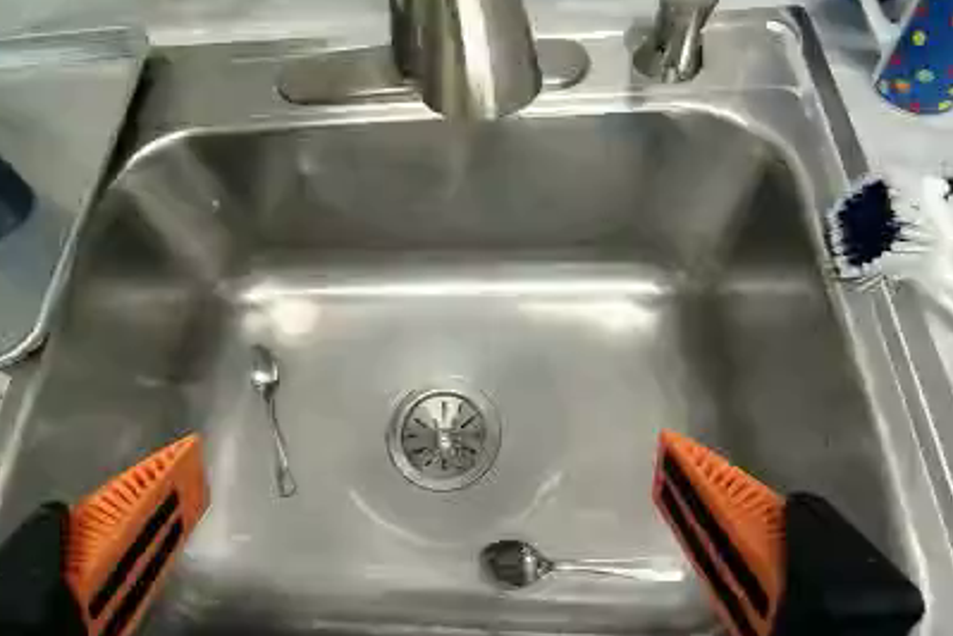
Picture this frame reflected across its horizontal center line. On which side of the round drain near column 443, row 436, right or left, does the white brush near column 889, row 233 land?
right
Which would a lidar pulse from the camera bounce back from later: the round drain near column 443, row 436 or the faucet near column 464, row 49?
the round drain
To push the round drain near column 443, row 436 closer to the white brush near column 889, row 233, which way in the camera image should the gripper shove it, left or right?
right
Dragging both straight at the camera, does the white brush near column 889, row 233 reach it after the round drain near column 443, row 436?
no
Sorting the white brush near column 889, row 233 and the round drain near column 443, row 436 by pixel row counted from the top, smallest first, which ends up first in the list: the round drain near column 443, row 436 or the white brush near column 889, row 233?
the white brush
